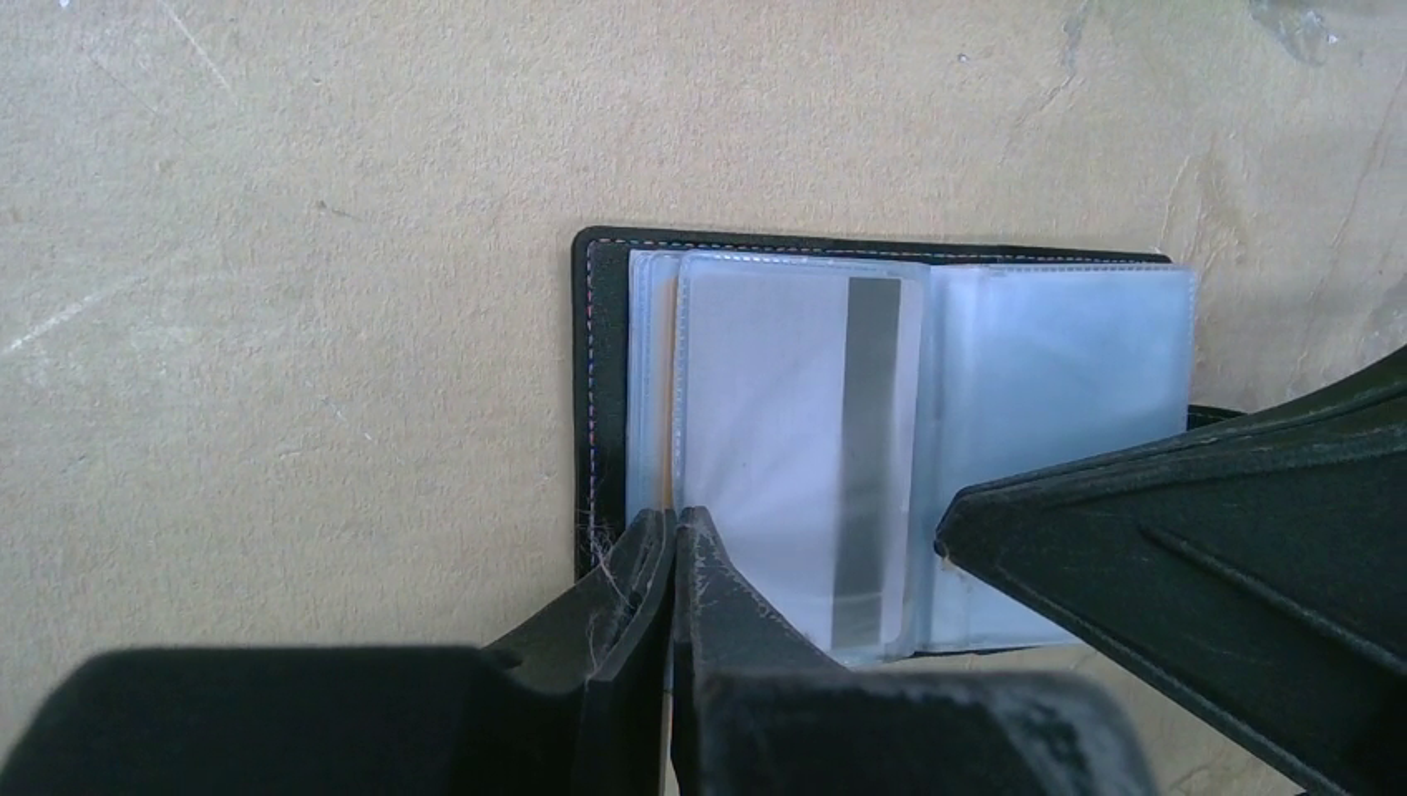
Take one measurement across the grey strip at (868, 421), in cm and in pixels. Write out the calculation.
Actual size ≈ 8.4 cm
Endpoints: (858, 645), (875, 279)
Size in pixels = √((875 - 858)² + (645 - 279)²) = 366 px
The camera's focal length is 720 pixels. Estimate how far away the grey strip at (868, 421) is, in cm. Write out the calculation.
Depth = focal length × actual size / size in pixels = 720 × 8.4 / 366 = 16.5 cm
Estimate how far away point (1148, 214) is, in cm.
19.9
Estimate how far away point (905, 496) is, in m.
0.16
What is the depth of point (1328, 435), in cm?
11.4
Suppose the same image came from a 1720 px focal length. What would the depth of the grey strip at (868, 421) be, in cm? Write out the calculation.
Depth = focal length × actual size / size in pixels = 1720 × 8.4 / 366 = 39.5 cm
